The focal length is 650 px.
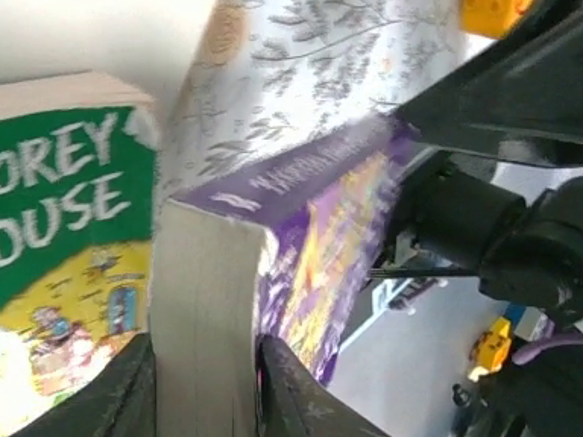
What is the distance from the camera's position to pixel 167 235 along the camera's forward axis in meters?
0.121

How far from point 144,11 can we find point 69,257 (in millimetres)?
94

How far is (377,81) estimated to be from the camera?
1.334ft

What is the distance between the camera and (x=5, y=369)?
0.213m

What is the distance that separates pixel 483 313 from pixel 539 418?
0.153 m

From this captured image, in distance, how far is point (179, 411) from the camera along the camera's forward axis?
0.125 m

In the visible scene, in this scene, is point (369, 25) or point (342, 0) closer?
point (342, 0)

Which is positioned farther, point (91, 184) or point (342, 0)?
point (342, 0)

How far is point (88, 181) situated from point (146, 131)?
25 millimetres

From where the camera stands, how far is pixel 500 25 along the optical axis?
438 millimetres

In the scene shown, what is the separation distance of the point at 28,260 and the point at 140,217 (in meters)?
0.042

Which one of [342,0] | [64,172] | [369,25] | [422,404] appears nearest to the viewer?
[64,172]

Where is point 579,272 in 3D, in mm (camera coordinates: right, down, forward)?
(172, 33, 412)

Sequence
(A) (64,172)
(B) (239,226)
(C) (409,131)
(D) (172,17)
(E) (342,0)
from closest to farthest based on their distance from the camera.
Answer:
(B) (239,226) → (A) (64,172) → (D) (172,17) → (C) (409,131) → (E) (342,0)

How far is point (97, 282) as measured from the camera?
23.0cm

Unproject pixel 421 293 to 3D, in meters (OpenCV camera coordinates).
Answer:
(0.112, 0.066, 0.583)

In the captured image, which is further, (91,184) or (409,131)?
(409,131)

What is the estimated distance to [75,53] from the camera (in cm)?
22.5

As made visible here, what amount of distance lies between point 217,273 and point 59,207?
4.20 inches

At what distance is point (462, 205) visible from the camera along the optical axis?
468 mm

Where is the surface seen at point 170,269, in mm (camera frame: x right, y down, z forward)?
(-23, 10, 122)

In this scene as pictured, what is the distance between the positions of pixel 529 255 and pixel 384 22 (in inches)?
6.72

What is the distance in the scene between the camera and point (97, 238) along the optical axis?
0.728 feet
